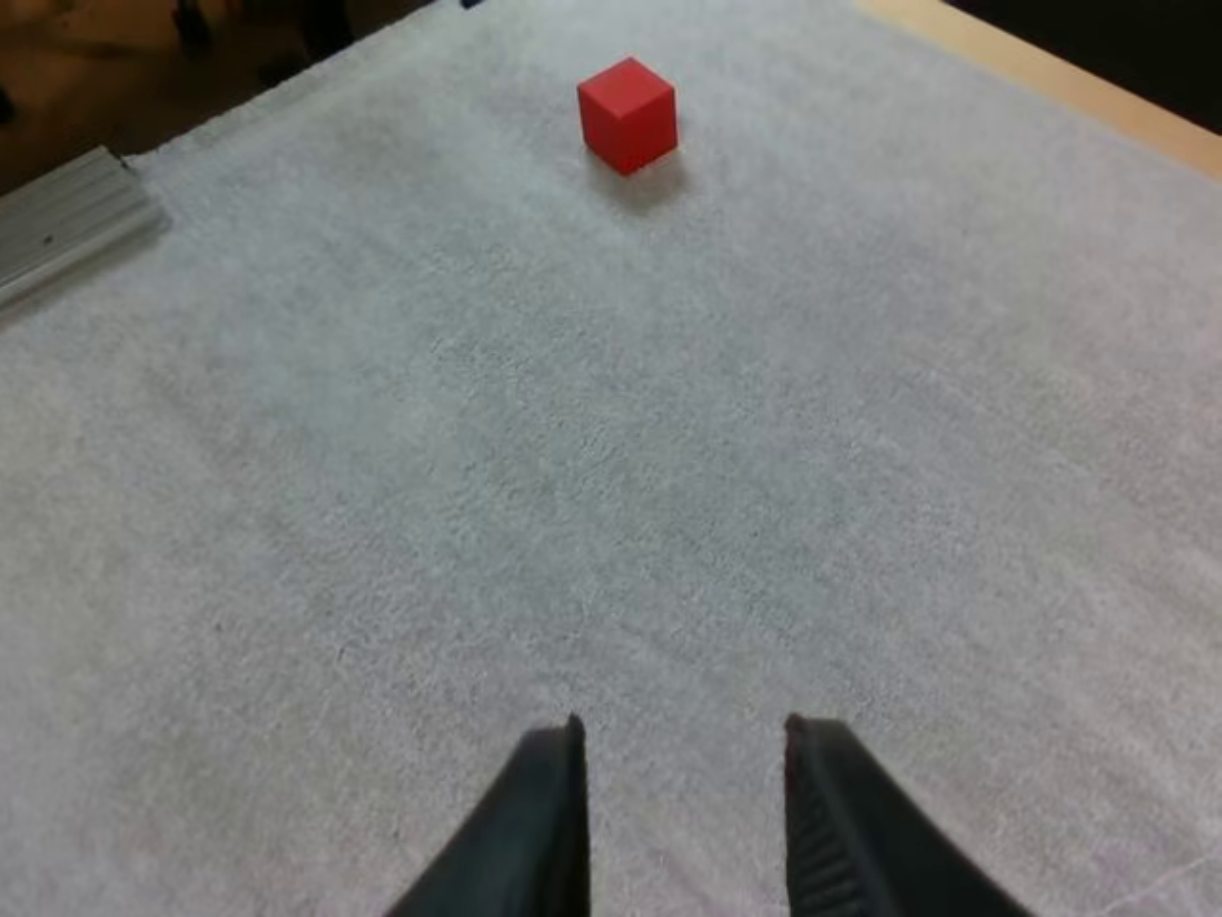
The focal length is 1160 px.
(1) Compute the depth of the red cube @ column 629, row 115 in camera coordinates. Report lengths in cm. Round it. Digits only.
Solution: 63
(2) The red cube @ column 629, row 115: how wide (cm)? Round it. Digits only.
Solution: 6
(3) depth of the ribbed metal rail @ column 65, row 218
Report lengths in cm. Round it. Digits only.
Solution: 65
